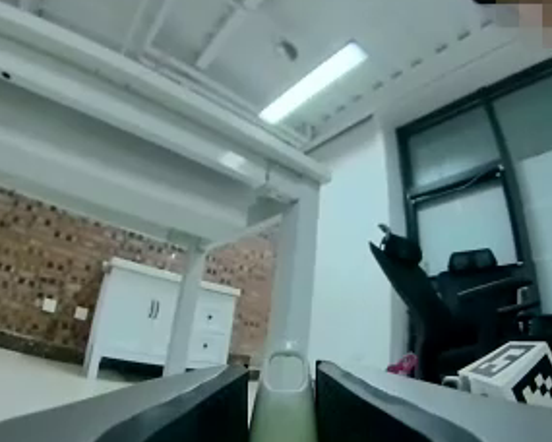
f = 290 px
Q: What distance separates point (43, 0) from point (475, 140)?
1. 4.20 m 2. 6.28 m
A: 1
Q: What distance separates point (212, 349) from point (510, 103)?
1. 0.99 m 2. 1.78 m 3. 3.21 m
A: 3
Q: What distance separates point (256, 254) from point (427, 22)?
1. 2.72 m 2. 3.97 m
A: 1
